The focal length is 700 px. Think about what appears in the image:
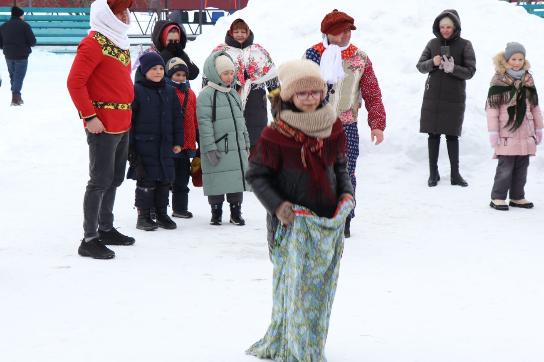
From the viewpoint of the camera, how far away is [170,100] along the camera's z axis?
20.9 ft

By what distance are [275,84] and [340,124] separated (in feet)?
14.2

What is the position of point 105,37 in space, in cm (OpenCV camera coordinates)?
(-121, -105, 515)

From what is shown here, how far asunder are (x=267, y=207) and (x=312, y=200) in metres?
0.20

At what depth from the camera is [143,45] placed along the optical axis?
63.2 ft

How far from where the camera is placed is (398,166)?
9.26 m

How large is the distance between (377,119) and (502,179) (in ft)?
6.58

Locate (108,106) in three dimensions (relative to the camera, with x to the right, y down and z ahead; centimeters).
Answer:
(-120, -55, 519)

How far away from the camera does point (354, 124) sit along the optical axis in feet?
20.1

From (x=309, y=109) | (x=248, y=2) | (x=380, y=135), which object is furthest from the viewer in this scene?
(x=248, y=2)

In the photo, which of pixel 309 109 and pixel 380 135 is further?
pixel 380 135

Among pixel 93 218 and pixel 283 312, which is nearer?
pixel 283 312

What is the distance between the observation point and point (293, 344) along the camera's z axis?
3.18 m

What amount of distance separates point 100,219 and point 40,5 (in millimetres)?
25095

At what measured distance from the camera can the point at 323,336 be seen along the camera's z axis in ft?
10.4

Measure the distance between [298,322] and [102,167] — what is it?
2.66 meters

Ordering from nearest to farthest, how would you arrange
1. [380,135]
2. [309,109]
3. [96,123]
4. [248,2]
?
[309,109] → [96,123] → [380,135] → [248,2]

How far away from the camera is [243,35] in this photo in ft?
24.3

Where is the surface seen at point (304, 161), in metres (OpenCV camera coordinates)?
(0.15, -0.09, 3.13)

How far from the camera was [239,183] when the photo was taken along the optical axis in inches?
258

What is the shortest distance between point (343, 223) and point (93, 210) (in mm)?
2773

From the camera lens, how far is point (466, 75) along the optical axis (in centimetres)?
822
